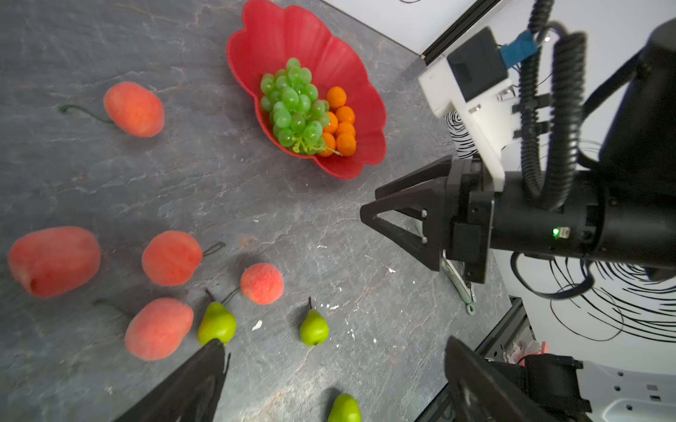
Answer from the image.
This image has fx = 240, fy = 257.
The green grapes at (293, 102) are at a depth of ten inches.
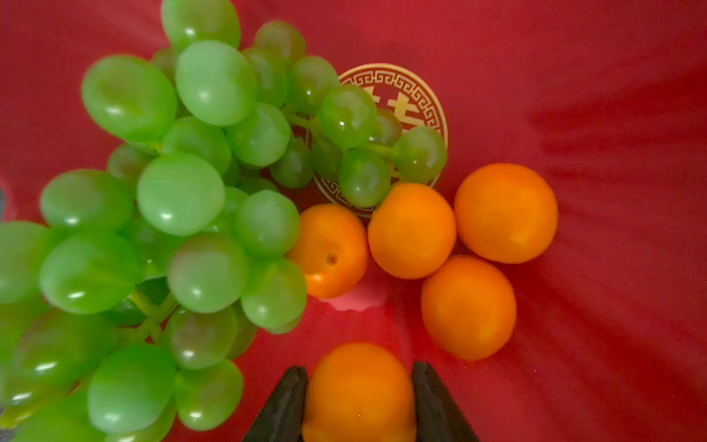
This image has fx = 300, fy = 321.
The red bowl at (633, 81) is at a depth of four inches.
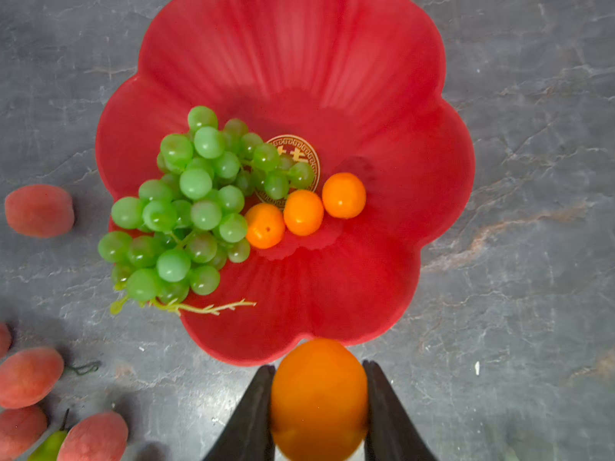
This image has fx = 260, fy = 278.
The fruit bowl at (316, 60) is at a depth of eight inches.
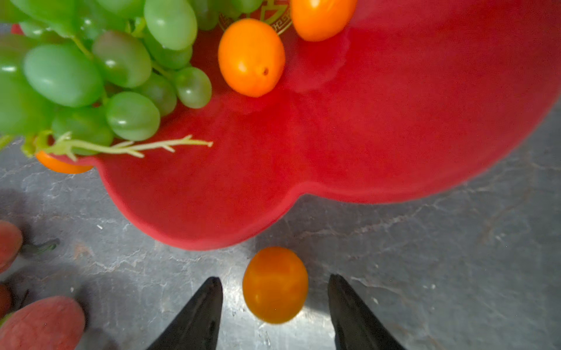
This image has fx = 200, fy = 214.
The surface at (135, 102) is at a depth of three inches.
